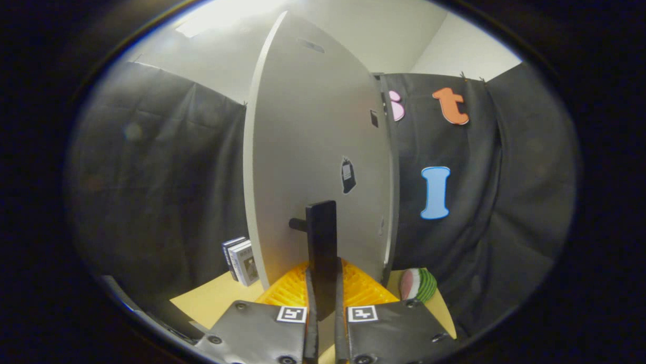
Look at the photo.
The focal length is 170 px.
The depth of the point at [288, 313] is 57 mm.
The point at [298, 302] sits 74 mm from the camera.
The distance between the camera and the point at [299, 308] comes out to 63 mm.
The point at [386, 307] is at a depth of 58 mm.
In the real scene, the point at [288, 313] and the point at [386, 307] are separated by 48 mm, point to point.
